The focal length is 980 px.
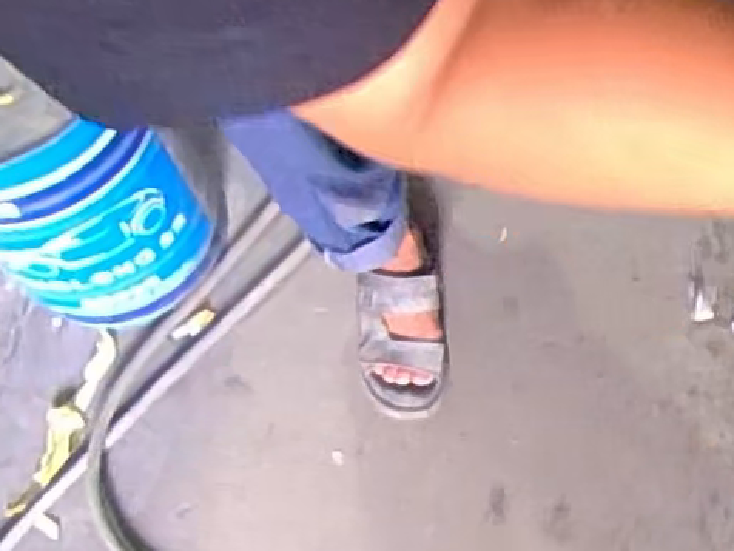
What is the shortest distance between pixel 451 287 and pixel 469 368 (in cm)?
10.8

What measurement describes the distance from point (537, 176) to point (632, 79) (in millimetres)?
46

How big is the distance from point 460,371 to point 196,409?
32.4 centimetres

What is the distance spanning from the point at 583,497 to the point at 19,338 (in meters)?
0.75

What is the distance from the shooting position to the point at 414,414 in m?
1.16

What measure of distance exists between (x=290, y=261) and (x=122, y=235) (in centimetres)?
21.2

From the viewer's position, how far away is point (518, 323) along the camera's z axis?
1.21m

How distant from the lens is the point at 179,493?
119.0 centimetres

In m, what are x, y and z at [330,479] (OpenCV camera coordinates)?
(-0.041, 0.240, 1.166)

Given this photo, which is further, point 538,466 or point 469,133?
point 538,466

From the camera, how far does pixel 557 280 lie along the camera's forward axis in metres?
1.23

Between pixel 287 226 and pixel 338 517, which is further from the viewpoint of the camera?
pixel 287 226

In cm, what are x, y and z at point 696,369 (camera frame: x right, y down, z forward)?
(39.3, 11.2, 113.0)

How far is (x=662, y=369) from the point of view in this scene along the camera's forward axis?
1147 mm

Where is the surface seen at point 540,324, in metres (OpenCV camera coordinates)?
(0.217, 0.061, 1.209)

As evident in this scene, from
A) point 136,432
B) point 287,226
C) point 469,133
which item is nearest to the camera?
point 469,133

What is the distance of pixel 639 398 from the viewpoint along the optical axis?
3.741 feet

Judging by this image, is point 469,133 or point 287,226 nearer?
point 469,133

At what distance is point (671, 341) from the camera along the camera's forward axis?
3.794ft

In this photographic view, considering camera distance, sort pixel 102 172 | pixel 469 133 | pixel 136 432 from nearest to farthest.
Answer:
pixel 469 133
pixel 102 172
pixel 136 432

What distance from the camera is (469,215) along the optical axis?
128.2cm

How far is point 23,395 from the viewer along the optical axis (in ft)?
4.43

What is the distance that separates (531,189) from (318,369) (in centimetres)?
90.6
